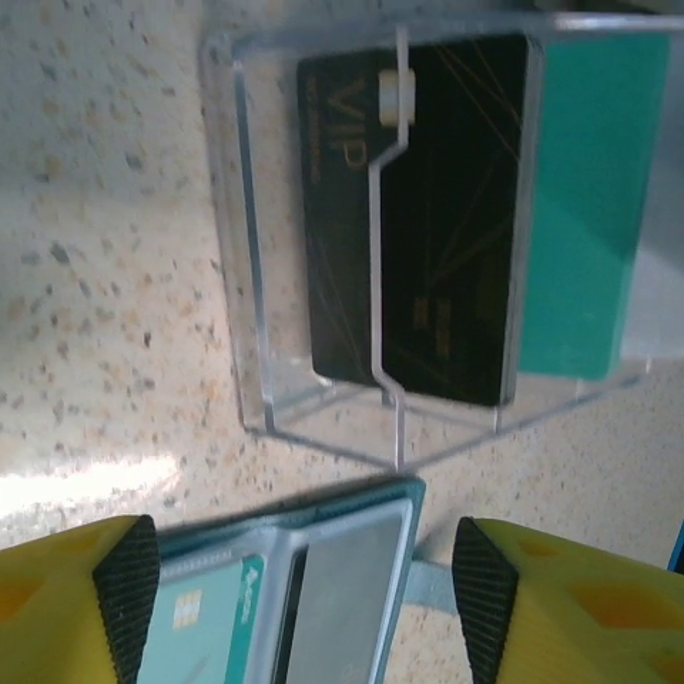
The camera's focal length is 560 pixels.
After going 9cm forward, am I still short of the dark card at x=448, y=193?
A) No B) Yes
A)
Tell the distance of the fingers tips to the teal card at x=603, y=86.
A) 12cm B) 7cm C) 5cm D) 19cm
A)
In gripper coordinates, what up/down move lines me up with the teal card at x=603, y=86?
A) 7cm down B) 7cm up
B)
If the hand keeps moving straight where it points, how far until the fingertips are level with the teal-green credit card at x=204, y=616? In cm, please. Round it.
4cm
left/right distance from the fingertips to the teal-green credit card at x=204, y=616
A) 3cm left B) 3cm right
A)
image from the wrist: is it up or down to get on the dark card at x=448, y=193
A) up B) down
A)
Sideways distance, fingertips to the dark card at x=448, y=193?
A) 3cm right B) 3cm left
A)
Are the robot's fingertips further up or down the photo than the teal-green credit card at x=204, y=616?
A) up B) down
A)
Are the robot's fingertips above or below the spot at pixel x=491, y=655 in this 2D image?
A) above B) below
A)
